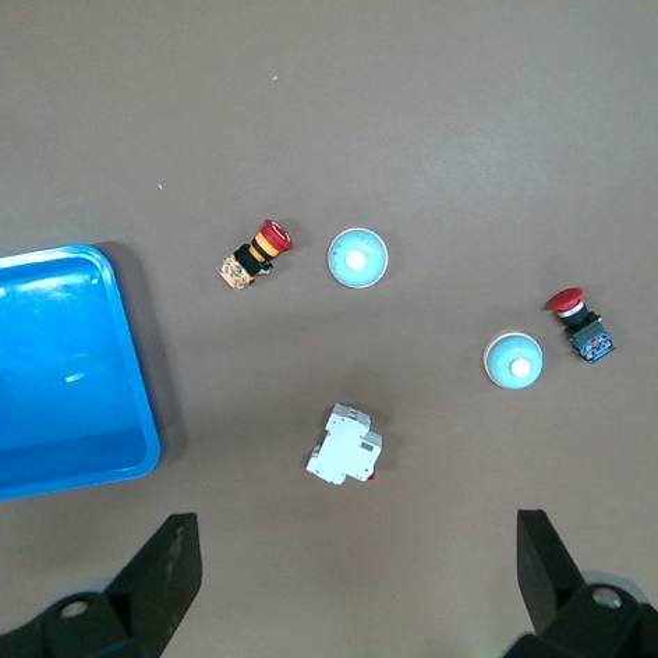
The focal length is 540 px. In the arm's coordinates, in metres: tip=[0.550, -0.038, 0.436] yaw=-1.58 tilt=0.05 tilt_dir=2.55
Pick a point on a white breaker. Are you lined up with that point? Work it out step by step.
White breaker: pixel (349, 452)
Going straight down, the gripper lands at: (391, 315)
Error right in the picture ≈ -0.048 m
Error up in the picture ≈ -0.146 m
Picture right, in the arm's axes = (cos(yaw), sin(yaw)) = (cos(-1.58), sin(-1.58)) = (-0.009, -1.000)
Picture up, in the arm's axes = (-sin(yaw), cos(yaw)) = (1.000, -0.009)
Move = error right * picture right + error up * picture up = -0.048 * (-0.009, -1.000) + (-0.146) * (1.000, -0.009) = (-0.146, 0.049) m
Target = tip + move = (0.550, -0.038) + (-0.146, 0.049) = (0.404, 0.011) m
Distance to move = sqrt((-0.146)^2 + 0.049^2) = 0.154 m
Lined up (within 0.02 m)? 0.154 >= 0.02, so no
